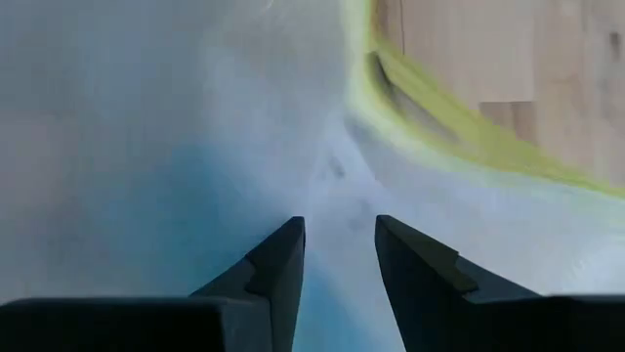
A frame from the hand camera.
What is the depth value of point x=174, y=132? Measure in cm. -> 15.6
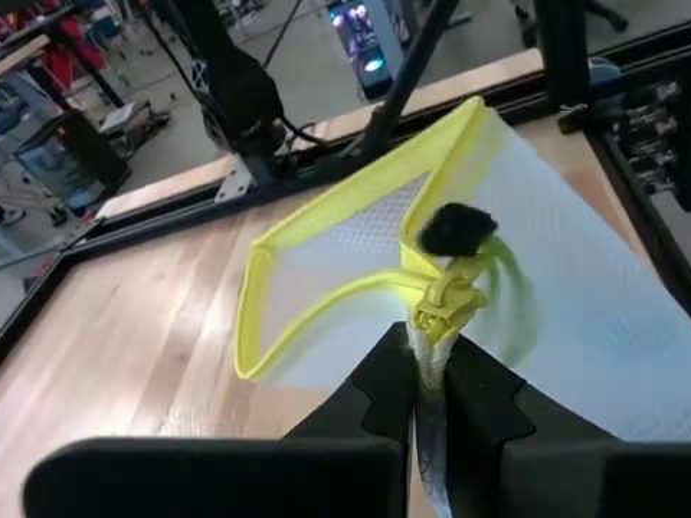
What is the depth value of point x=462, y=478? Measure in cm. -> 7.2
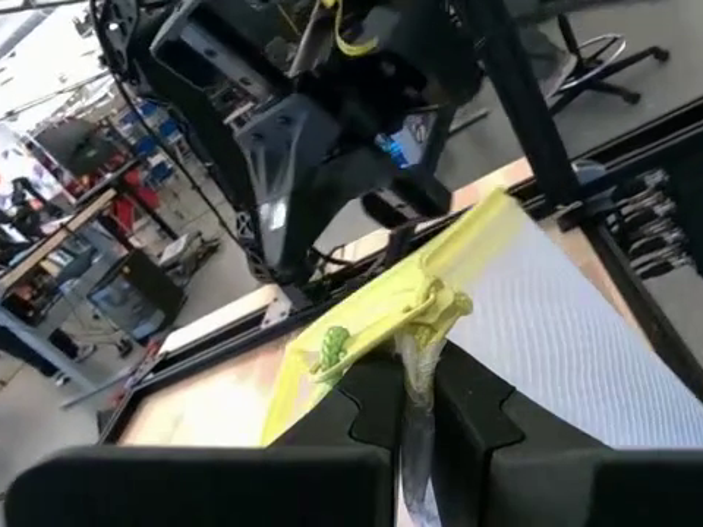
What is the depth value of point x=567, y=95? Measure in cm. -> 253.1
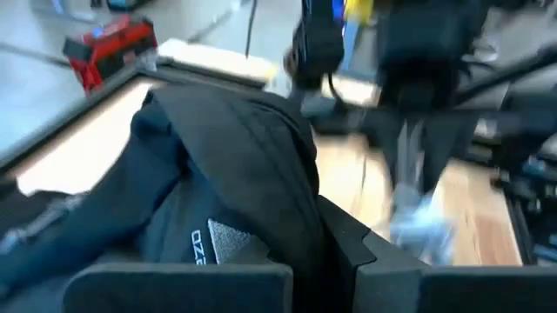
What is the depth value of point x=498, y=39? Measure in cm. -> 274.4
